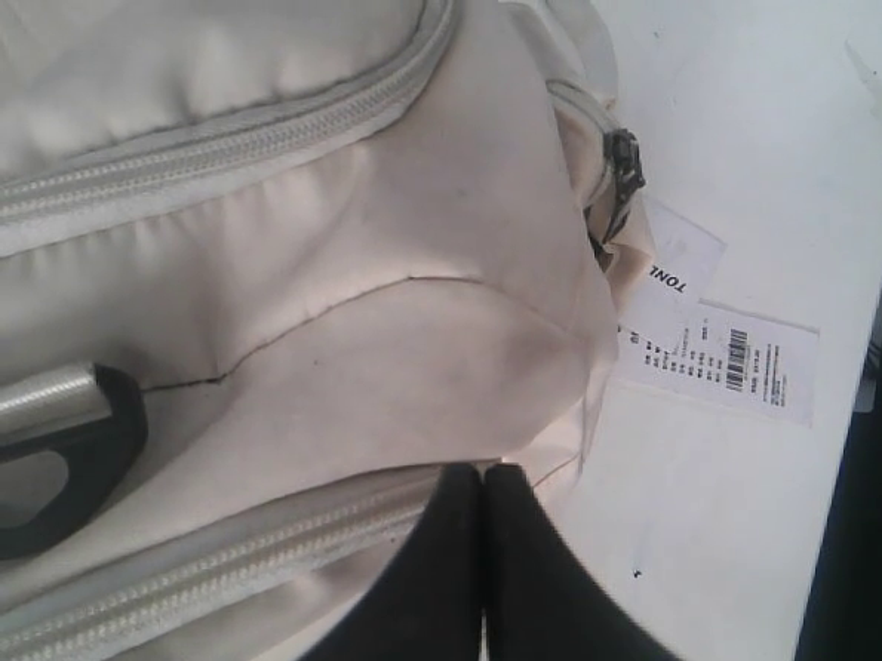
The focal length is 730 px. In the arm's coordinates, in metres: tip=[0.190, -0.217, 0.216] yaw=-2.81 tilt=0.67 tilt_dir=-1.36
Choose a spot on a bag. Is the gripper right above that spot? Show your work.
Bag: at (372, 341)
Spot straight below the gripper: (430, 540)
Offset right in the picture ≈ -0.020 m
Offset up in the picture ≈ 0.031 m
Picture right, in the arm's axes = (cos(yaw), sin(yaw)) = (cos(-2.81), sin(-2.81)) = (-0.946, -0.326)
Picture up, in the arm's axes = (-sin(yaw), cos(yaw)) = (0.326, -0.946)
Move = offset right × picture right + offset up × picture up = -0.020 × (-0.946, -0.326) + 0.031 × (0.326, -0.946) = (0.029, -0.023) m
Goal = tip + move = (0.190, -0.217) + (0.029, -0.023) = (0.219, -0.240) m
Length of the move = √(0.029² + (-0.023)²) = 0.037 m
Lined up (within 0.02 m)? 0.037 ≥ 0.02, so no
